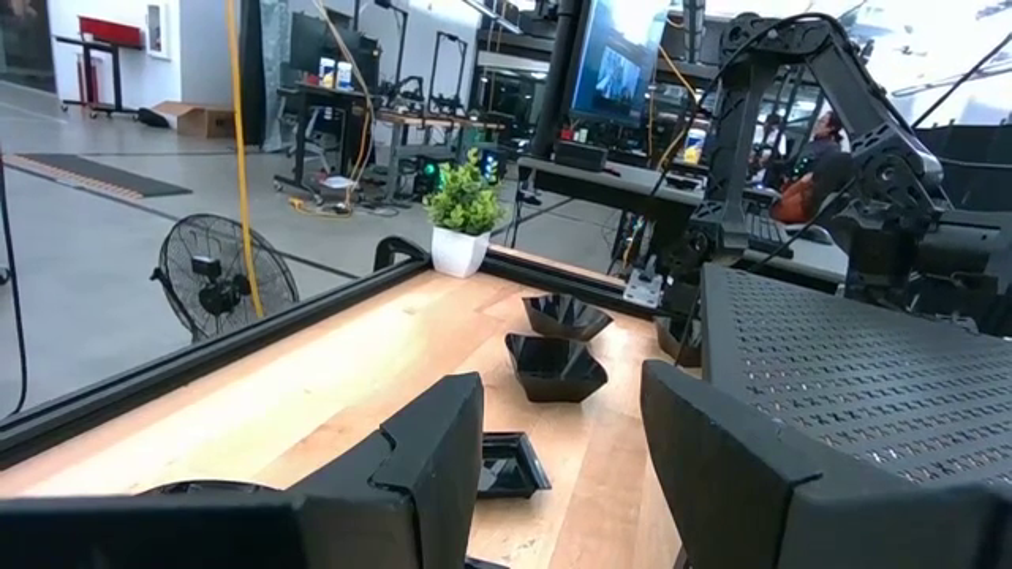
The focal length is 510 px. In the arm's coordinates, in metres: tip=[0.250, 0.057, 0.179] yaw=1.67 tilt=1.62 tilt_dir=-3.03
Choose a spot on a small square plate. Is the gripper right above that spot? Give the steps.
Small square plate: pixel (505, 465)
Where the gripper would land: below the image
Gap right in the image ≈ 0.020 m
Gap up in the image ≈ 0.221 m
Image right, in the arm's axes = (cos(yaw), sin(yaw)) = (cos(1.67), sin(1.67)) = (-0.099, 0.995)
Image up, in the arm's axes = (-sin(yaw), cos(yaw)) = (-0.995, -0.099)
Move = gap right × image right + gap up × image up = 0.020 × (-0.099, 0.995) + 0.221 × (-0.995, -0.099) = (-0.222, -0.002) m
Goal = tip + move = (0.250, 0.057) + (-0.222, -0.002) = (0.028, 0.055) m
Length of the move = √((-0.222)² + (-0.002)²) = 0.222 m
Lined up (within 0.02 m)? 0.222 ≥ 0.02, so no
